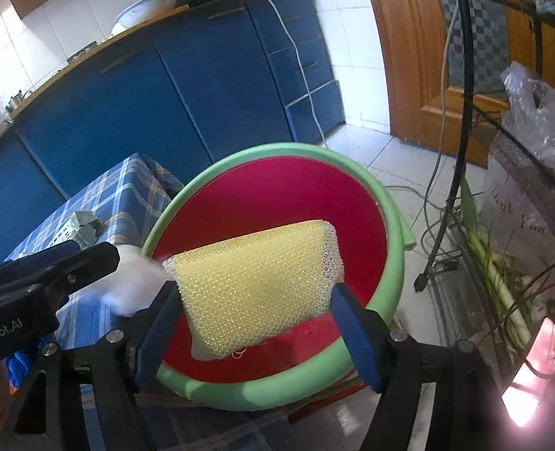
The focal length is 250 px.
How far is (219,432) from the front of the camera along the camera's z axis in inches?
6.39

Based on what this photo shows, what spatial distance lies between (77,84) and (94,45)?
23.1 centimetres

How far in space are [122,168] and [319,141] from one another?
1013 mm

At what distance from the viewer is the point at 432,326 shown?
0.53 meters

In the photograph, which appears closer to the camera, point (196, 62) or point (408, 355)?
point (408, 355)

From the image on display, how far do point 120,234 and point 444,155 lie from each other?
1177mm

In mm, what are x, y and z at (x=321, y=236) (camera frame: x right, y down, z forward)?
(22, 6, 125)

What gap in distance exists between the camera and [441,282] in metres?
0.56

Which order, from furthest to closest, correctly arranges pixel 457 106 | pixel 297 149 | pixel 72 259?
pixel 457 106
pixel 297 149
pixel 72 259

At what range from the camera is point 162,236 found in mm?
252

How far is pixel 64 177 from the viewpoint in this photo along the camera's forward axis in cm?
49.7

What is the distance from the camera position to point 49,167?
44.9cm

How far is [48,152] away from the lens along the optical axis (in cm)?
43.2

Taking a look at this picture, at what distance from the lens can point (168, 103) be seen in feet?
2.08

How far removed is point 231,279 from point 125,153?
0.69 m

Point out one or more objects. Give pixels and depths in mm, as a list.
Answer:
- white wad [133, 280]: 149 mm

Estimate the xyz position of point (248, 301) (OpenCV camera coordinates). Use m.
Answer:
(-0.012, 0.033, 0.105)

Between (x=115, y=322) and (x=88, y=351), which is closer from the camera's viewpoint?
(x=88, y=351)
